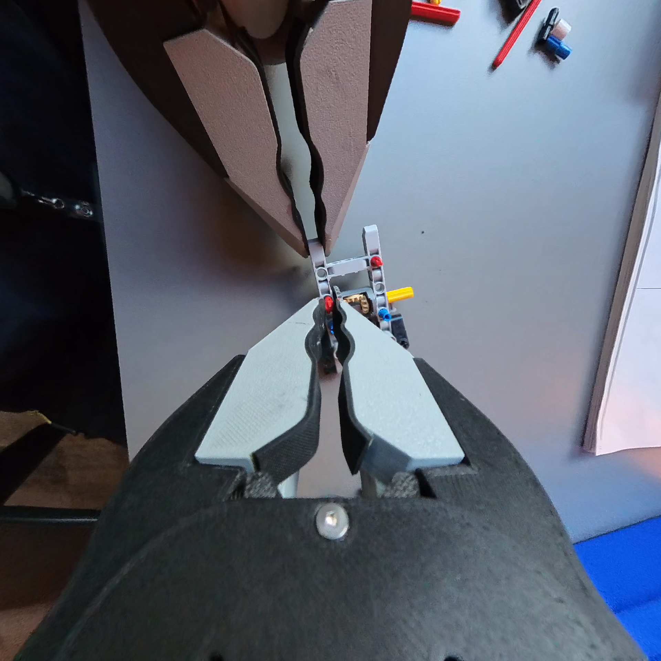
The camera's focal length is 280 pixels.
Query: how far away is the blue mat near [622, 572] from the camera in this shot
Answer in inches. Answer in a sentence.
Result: The camera sees the blue mat near [622, 572] at a depth of 8.7 in.
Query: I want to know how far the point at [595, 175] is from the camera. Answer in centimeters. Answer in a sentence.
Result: In this image, the depth of the point at [595, 175] is roughly 18.4 cm.
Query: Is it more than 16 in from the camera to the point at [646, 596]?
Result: no
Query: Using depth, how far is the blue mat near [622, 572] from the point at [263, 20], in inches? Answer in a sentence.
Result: From the blue mat near [622, 572] to the point at [263, 20] it is 16.4 in.
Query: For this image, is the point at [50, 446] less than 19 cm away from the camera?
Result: no
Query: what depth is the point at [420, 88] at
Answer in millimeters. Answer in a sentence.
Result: The range from the camera to the point at [420, 88] is 163 mm.
